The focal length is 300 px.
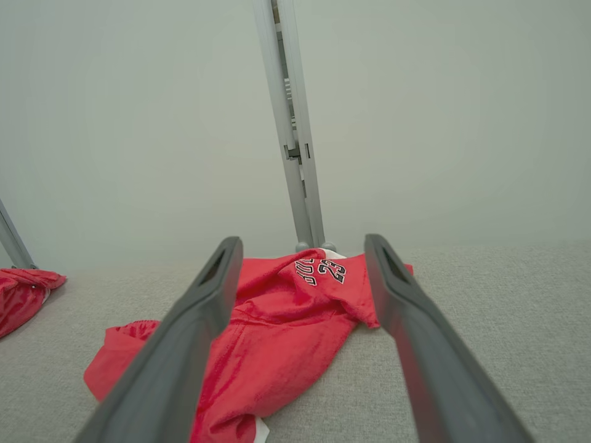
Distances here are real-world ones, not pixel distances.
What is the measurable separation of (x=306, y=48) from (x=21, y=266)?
120.7 centimetres

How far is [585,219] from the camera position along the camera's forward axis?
2.175 feet

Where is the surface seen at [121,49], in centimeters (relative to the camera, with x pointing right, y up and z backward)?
(-42.1, 41.8, -71.8)

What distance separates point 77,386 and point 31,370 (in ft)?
0.278

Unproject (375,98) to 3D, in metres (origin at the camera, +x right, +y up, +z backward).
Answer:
(0.173, 0.265, -0.654)

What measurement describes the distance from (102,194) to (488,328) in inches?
38.58

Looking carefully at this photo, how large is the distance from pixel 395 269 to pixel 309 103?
2.138 ft

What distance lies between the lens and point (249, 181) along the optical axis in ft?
2.595

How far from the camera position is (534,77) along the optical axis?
1.916ft

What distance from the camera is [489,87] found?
1.985 ft

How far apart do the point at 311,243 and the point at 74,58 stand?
0.777 metres

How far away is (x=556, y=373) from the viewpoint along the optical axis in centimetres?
23.5

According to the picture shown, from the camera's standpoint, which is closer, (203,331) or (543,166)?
(203,331)

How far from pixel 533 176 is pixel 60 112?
1.190m

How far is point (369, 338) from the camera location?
29.5 cm

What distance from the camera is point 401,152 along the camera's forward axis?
684 mm

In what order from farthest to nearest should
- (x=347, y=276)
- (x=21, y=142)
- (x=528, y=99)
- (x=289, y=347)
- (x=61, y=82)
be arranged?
(x=21, y=142) → (x=61, y=82) → (x=528, y=99) → (x=347, y=276) → (x=289, y=347)

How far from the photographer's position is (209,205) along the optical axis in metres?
0.839

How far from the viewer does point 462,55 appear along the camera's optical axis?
0.595 m

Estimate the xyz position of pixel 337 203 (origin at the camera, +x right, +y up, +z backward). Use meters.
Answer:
(0.105, 0.045, -0.758)

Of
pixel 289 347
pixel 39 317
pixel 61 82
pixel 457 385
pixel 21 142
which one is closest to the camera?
pixel 457 385

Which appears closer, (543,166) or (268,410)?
(268,410)

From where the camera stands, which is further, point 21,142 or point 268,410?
point 21,142
